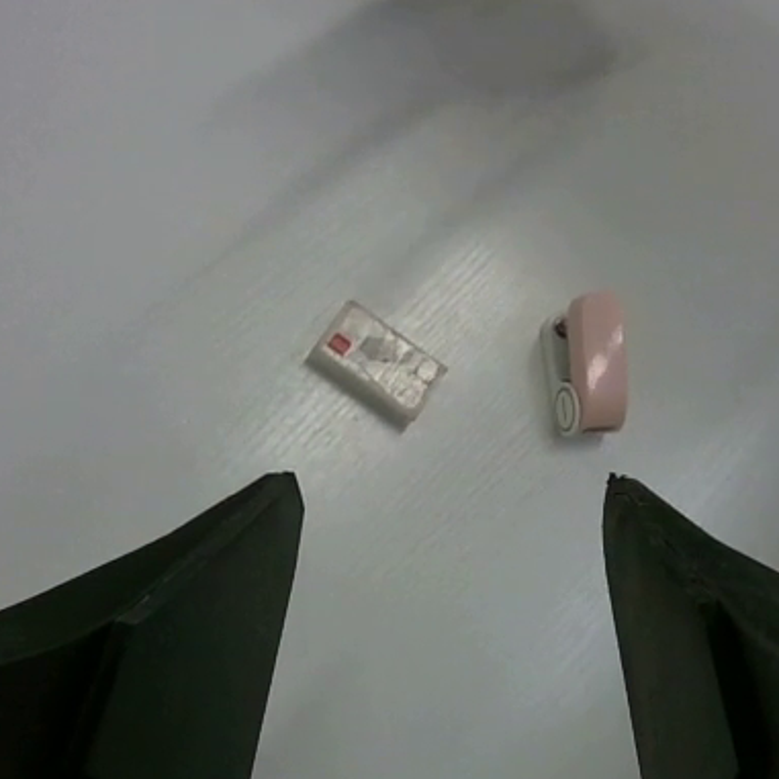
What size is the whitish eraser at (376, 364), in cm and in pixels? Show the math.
Physical span ≈ 5.3 cm
Edges: (328, 330), (427, 400)
Span in pixels = √((427 - 328)² + (400 - 330)²) = 121 px
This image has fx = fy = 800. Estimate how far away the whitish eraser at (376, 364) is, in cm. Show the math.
Depth = focal length · physical span / span in pixels = 800 · 5.3 / 121 = 35.0 cm
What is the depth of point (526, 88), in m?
0.433
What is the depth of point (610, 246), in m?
0.427
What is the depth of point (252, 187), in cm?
37.3
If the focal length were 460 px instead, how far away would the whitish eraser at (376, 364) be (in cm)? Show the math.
Depth = focal length · physical span / span in pixels = 460 · 5.3 / 121 = 20.1 cm
